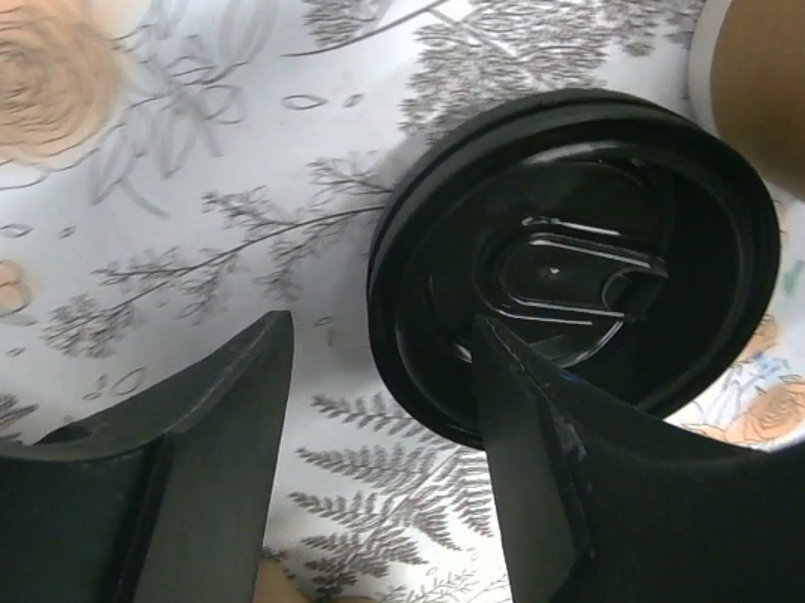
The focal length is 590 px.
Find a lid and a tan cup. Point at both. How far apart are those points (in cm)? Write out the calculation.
Lid: pixel (586, 218), depth ≈ 14.5 cm
Tan cup: pixel (781, 73), depth ≈ 11.1 cm
Gap across the image ≈ 3.7 cm
Depth gap = 14.5 - 11.1 = 3.4 cm
Straight-line distance = √(gap across the image² + depth gap²) = √(3.7² + 3.4²) = 5.0 cm
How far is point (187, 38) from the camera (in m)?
0.123
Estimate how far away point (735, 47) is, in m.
0.126
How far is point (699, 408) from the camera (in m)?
0.201
